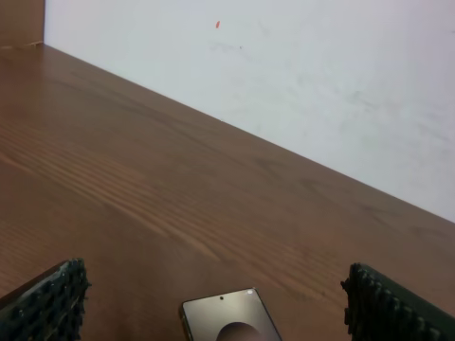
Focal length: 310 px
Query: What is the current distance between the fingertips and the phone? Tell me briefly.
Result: Distance from the fingertips to the phone: 0.184 meters.
